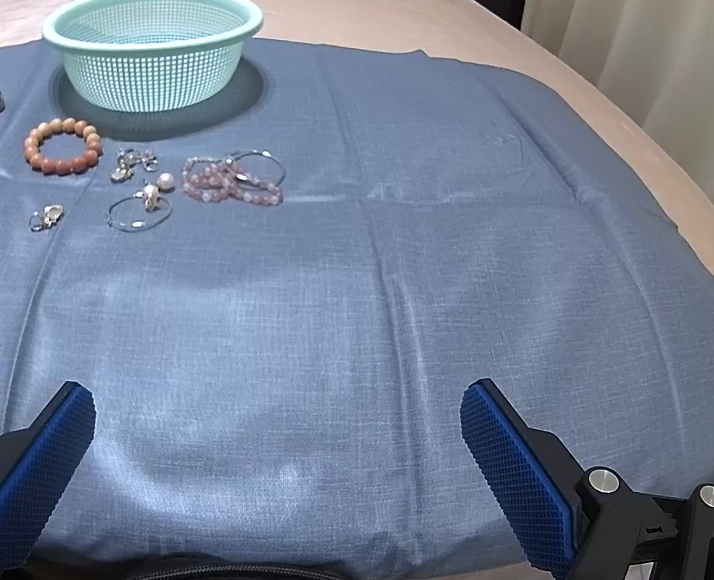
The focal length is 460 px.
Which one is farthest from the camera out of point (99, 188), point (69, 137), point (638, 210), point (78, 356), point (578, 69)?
point (578, 69)

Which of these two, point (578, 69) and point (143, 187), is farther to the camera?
point (578, 69)

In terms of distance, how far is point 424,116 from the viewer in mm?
407

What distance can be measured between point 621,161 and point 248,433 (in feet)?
1.62

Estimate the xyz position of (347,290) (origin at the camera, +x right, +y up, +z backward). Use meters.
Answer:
(-0.005, 0.000, -0.256)

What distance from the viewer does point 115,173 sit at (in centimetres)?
28.4

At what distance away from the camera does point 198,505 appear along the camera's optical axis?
17.5 cm

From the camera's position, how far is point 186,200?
280 millimetres

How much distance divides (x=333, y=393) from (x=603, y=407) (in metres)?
0.16

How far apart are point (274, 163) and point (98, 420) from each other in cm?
22.0

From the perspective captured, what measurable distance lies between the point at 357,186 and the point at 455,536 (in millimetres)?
237

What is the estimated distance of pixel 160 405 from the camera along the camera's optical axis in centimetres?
19.5

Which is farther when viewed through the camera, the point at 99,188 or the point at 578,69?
the point at 578,69

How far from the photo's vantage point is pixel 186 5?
0.39 m

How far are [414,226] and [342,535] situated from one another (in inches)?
7.77

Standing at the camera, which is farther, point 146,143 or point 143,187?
point 146,143

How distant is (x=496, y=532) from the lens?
19.7 cm

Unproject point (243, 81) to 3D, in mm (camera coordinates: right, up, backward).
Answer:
(-105, 203, -401)

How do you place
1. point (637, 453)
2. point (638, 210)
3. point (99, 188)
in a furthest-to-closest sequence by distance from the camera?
point (638, 210) → point (99, 188) → point (637, 453)

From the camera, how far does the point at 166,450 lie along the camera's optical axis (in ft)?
0.60

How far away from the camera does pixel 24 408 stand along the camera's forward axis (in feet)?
0.56

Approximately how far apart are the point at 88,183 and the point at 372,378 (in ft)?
0.76

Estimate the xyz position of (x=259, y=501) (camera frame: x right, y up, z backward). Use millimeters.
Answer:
(-40, -94, -183)
